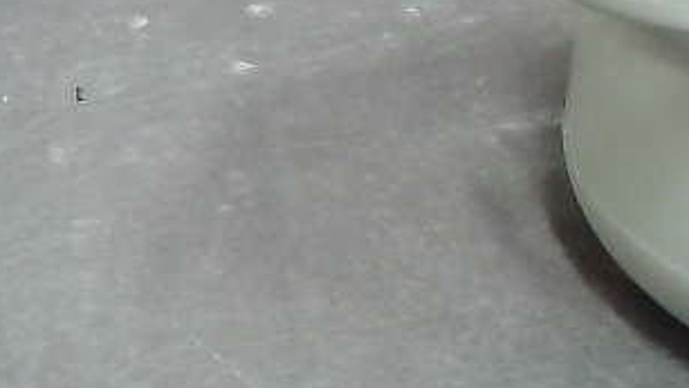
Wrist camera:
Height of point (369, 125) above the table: 0.0 in
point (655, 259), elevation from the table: 1.4 in
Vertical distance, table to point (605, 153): 2.1 in
